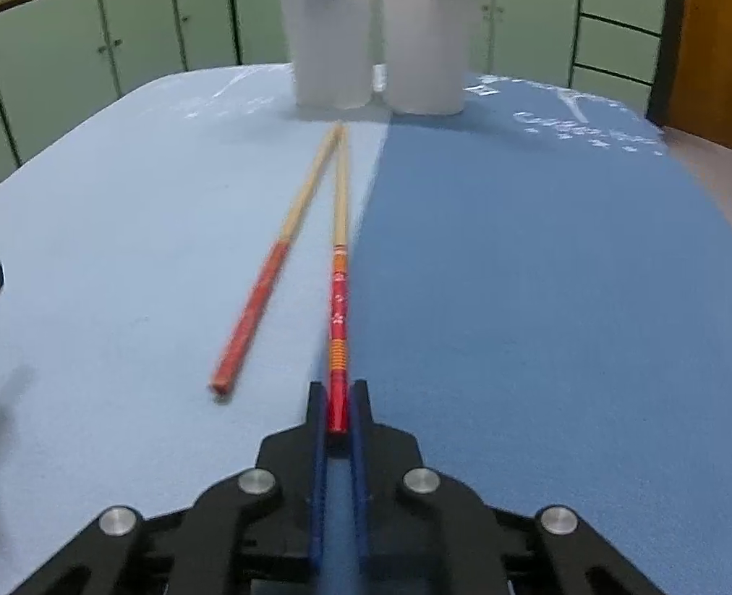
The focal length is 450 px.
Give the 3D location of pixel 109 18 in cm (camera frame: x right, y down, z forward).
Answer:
(-94.2, -104.5, 120.7)

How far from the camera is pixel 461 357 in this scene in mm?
151

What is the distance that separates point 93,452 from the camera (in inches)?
4.63

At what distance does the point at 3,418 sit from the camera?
121 millimetres

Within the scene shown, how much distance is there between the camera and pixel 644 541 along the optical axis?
0.316ft

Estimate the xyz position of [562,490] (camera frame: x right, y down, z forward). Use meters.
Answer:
(0.058, 0.056, 0.112)

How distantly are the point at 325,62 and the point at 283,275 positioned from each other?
22.0 centimetres

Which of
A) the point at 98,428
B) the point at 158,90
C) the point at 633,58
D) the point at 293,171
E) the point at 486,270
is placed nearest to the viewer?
the point at 98,428

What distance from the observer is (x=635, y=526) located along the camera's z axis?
0.100 metres

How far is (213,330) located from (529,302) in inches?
4.89

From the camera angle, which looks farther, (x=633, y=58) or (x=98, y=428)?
(x=633, y=58)

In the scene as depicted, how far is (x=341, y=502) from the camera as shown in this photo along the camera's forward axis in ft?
0.365

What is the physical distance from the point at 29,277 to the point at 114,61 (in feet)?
5.344

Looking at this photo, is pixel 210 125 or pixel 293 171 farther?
pixel 210 125

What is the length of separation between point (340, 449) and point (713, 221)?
282 mm

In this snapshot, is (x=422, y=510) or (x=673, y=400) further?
(x=673, y=400)

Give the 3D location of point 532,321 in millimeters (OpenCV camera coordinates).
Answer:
(65, 9, 164)

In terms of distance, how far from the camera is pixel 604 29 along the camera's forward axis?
1400 millimetres

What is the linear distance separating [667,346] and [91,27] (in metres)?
1.792

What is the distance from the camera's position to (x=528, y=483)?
4.52 inches

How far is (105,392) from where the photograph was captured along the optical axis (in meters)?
0.135

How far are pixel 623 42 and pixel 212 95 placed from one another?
1.819 metres

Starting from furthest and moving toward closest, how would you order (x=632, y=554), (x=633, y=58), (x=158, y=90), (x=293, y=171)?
(x=633, y=58), (x=158, y=90), (x=293, y=171), (x=632, y=554)
